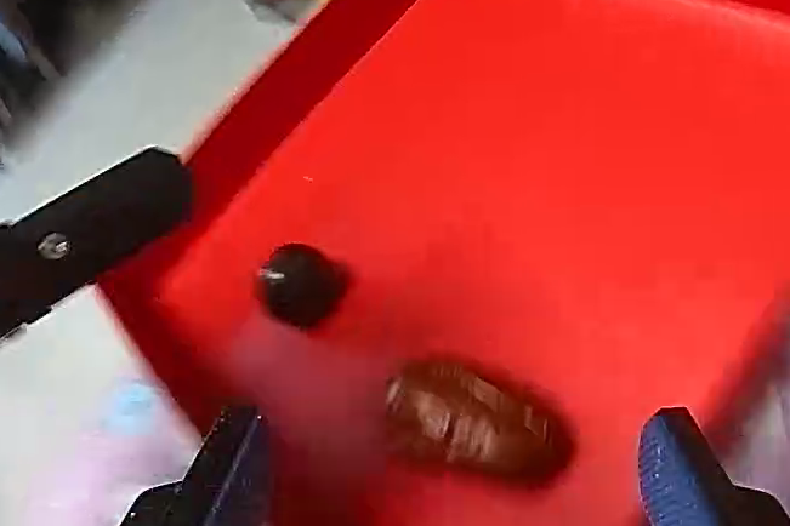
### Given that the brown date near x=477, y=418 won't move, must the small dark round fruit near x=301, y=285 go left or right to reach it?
right

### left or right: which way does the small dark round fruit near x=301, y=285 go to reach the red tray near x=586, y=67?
right

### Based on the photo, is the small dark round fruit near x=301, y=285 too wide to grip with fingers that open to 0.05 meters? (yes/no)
No

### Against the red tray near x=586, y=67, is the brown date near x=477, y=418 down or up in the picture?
down

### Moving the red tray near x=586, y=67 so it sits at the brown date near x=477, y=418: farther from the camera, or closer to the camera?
closer

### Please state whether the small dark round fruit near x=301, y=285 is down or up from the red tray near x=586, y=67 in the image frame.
down

